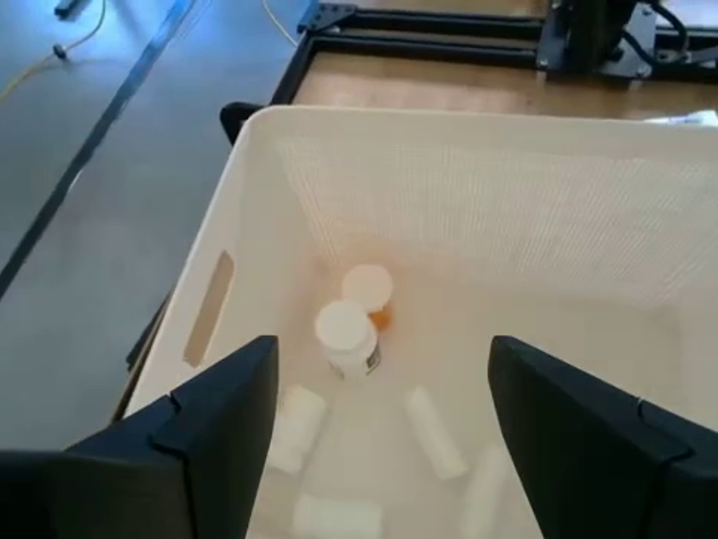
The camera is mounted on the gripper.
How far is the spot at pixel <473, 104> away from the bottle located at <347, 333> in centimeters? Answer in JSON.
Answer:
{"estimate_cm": 41.2}
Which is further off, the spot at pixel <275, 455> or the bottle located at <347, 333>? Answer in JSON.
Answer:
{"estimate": "spot at pixel <275, 455>"}
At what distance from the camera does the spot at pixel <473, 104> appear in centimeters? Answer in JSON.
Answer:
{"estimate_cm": 62.1}
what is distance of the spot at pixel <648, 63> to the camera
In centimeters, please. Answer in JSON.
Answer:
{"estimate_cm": 58.9}
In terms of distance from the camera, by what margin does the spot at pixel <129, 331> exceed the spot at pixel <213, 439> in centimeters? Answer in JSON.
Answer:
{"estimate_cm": 133.6}
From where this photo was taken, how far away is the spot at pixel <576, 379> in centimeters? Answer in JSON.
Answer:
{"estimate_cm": 8.3}
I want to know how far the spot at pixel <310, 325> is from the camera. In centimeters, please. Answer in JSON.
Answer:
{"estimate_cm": 48.6}
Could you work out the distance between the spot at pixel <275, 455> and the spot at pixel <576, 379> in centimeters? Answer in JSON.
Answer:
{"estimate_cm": 38.8}
